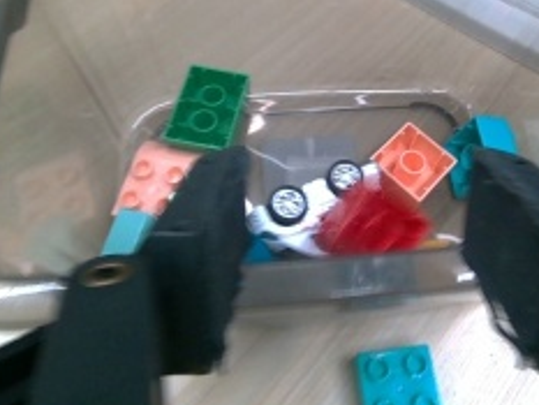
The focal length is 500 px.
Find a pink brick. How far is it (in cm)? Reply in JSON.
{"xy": [153, 174], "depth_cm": 23.8}
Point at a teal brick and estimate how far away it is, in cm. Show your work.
Location: (399, 389)
Endpoints: (358, 395), (438, 384)
Span in the image = √((438 - 358)² + (395 - 384)²) = 81 px
True span ≈ 3.4 cm
Distance = focal length × true span / span in the image = 500 × 3.4 / 81 = 21.0 cm
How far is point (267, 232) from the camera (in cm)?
20.9
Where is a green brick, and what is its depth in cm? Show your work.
Location: (207, 105)
Endpoints: (177, 102), (238, 117)
Span in the image = √((238 - 177)² + (117 - 102)²) = 63 px
True span ≈ 3.2 cm
Distance = focal length × true span / span in the image = 500 × 3.2 / 63 = 25.4 cm
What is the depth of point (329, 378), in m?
0.224
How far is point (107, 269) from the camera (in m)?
0.070
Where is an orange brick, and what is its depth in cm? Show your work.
Location: (412, 160)
Endpoints: (390, 136), (438, 183)
Span in the image = √((438 - 390)² + (183 - 136)²) = 67 px
True span ≈ 3.3 cm
Distance = focal length × true span / span in the image = 500 × 3.3 / 67 = 24.6 cm
